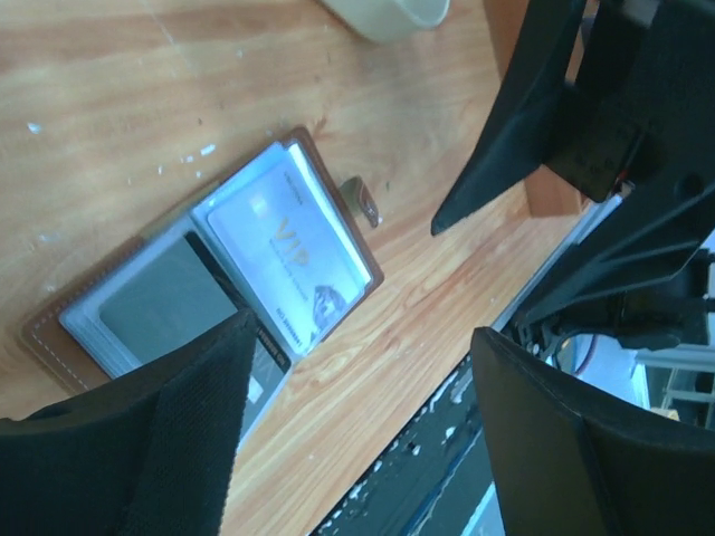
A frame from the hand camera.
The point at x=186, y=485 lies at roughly 3.8 in from the camera.
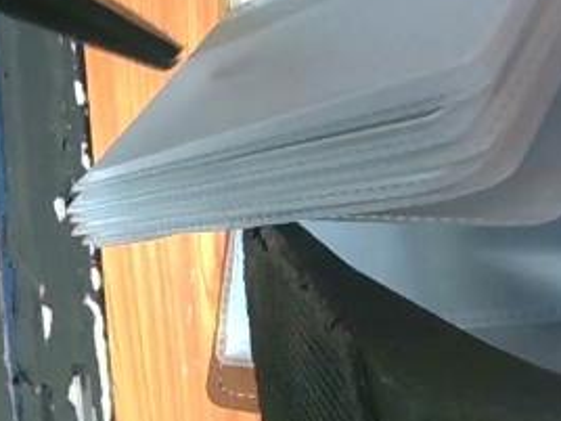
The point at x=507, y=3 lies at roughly 4.3 in from the camera.
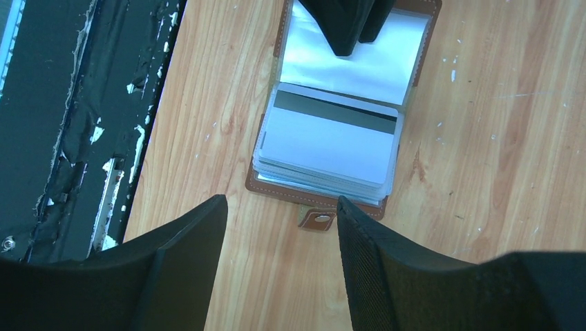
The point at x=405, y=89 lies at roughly 8.0 in from the camera.
